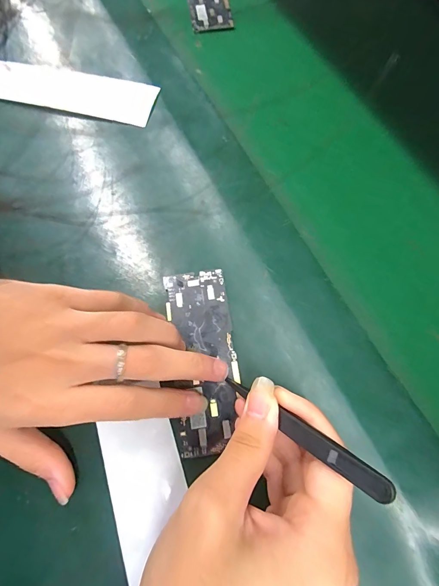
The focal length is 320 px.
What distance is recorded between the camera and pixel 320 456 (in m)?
0.148

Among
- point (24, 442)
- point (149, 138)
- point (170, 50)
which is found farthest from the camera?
point (170, 50)

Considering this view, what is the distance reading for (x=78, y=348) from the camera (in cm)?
17.8

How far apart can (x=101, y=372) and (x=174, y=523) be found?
0.082m

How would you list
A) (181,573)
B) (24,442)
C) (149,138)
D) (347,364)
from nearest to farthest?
(181,573), (24,442), (347,364), (149,138)

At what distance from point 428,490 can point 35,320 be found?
246mm

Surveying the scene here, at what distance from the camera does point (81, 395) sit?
6.82 inches

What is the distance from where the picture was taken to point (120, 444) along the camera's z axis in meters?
0.210

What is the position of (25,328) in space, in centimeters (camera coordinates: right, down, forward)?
(-10.3, 1.9, 17.0)

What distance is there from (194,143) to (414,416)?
0.877 ft

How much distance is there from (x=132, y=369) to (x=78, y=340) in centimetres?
3.4

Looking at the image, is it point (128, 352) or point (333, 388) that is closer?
point (128, 352)

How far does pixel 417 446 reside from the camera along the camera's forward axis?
0.200 metres

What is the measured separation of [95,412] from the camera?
0.176 metres

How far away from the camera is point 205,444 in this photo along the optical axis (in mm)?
204

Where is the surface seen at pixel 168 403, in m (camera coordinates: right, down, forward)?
(-0.031, 0.067, 0.193)

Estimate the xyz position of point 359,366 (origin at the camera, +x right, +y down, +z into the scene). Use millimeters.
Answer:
(94, 50, 215)

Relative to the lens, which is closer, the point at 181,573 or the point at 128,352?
the point at 181,573

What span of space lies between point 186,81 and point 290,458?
330 mm

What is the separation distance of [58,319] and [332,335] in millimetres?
176

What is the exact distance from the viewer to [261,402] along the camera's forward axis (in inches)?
6.73

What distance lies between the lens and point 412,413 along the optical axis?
0.677 feet

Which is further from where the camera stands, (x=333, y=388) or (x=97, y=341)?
(x=333, y=388)
